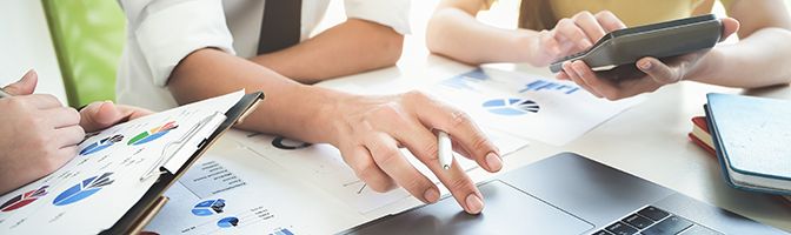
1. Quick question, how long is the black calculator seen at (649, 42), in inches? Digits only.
7.0
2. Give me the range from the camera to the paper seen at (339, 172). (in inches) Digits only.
41.6
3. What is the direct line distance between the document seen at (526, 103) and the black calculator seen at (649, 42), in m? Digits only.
0.234
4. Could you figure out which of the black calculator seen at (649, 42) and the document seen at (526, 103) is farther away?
document
